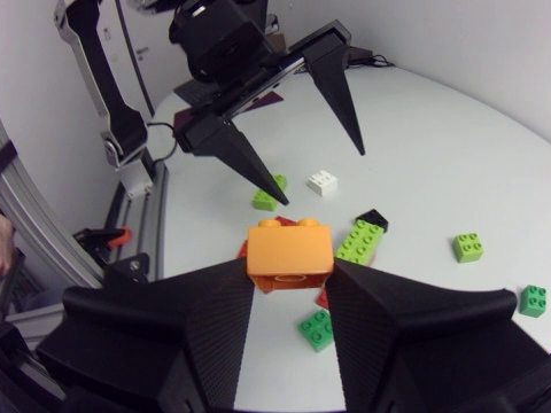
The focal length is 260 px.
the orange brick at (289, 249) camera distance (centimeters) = 10.0
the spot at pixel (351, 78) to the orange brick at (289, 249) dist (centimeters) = 89.1
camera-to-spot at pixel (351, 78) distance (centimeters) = 81.3
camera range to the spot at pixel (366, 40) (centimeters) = 98.2
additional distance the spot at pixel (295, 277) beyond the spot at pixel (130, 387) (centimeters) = 7.8
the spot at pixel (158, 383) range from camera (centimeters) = 3.1
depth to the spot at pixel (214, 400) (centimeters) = 5.4
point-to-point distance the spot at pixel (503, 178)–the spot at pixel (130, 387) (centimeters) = 52.3
